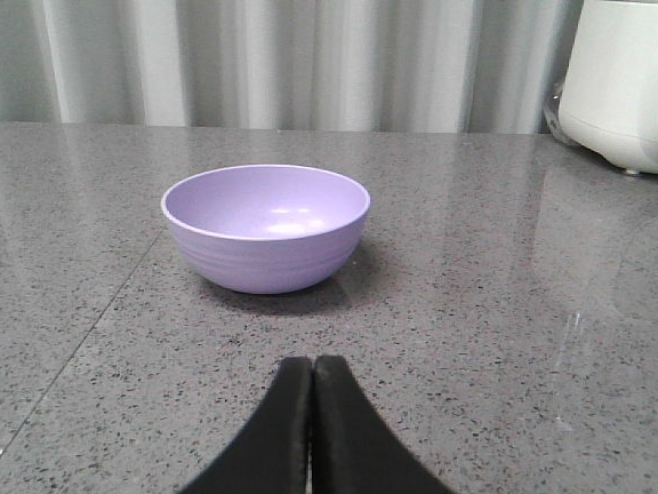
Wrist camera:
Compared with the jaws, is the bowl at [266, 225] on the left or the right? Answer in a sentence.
Relative to my fingers, the bowl at [266, 225] is on my left.
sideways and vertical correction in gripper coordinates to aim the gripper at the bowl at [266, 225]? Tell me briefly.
Move 0.033 m left and 0.060 m down.
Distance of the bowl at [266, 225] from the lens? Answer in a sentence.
By my estimate, the bowl at [266, 225] is 0.426 m from the camera.
